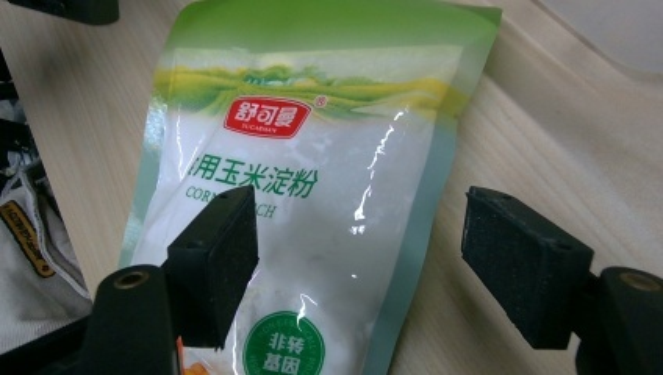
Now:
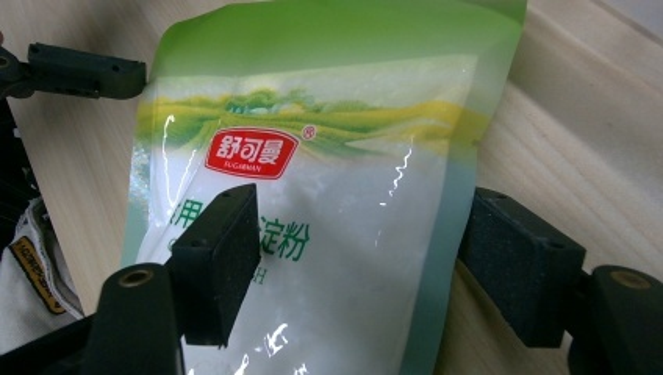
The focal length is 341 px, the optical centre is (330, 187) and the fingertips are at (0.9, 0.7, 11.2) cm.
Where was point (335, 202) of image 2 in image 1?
[341, 153]
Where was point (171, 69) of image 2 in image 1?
[189, 42]
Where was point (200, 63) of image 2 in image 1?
[220, 39]
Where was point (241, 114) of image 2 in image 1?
[258, 85]
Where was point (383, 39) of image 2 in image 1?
[387, 29]
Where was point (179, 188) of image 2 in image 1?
[197, 145]
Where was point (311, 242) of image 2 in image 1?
[319, 183]
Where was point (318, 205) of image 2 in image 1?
[325, 156]
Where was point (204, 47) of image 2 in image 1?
[224, 26]
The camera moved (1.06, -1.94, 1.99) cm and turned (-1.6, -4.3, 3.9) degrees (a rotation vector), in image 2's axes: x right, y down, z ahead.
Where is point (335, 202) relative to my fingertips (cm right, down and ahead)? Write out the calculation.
Match in image 1: (341, 153)
Lens distortion: small
Corrected for the turn = (341, 153) rotated by (1.6, 4.3, -3.9) degrees = (364, 142)
Disparity in y = 142 - 202 = -60 px
Pixels from centre = 142 - 187 = -45 px
Depth = (focal length * move down - pixels from centre * move ahead) / disparity = (341 * (-1.94) - (-45) * 1.99) / (-60) = (-661.54 - (-89.55)) / (-60) = -571.99 / (-60) = 9.5 cm
Right of the camera = (x - centre x) * depth / focal length = (335 - 330) * 9.5 / 341 = 0.1 cm
Down from the camera = (y - centre y) * depth / focal length = (202 - 187) * 9.5 / 341 = 0.4 cm
From the fingertips = (right, down, depth) - fingertips = (0.1, 0.4, 9.5) - (0.9, 0.7, 11.2) = (-0.8, -0.3, -1.7) cm
Between the fingers? yes
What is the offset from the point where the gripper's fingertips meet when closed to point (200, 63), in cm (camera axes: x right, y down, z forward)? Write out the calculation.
Match in image 1: (220, 39)
Lens distortion: small
Corrected for the turn = (220, 39) rotated by (1.6, 4.3, -3.9) degrees = (237, 38)
Disparity in x = 237 - 200 = 37 px
Pixels from centre = 237 - 330 = -93 px
Depth = (focal length * move right - pixels from centre * move ahead) / disparity = (341 * 1.06 - (-93) * 1.99) / 37 = (361.46 - (-185.07)) / 37 = 546.53 / 37 = 14.8 cm
Right of the camera = (x - centre x) * depth / focal length = (200 - 330) * 14.8 / 341 = -5.6 cm
Down from the camera = (y - centre y) * depth / focal length = (63 - 187) * 14.8 / 341 = -5.4 cm
From the fingertips = (right, down, depth) - fingertips = (-5.6, -5.4, 14.8) - (0.9, 0.7, 11.2) = (-6.5, -6.1, 3.6) cm
Between the fingers? no
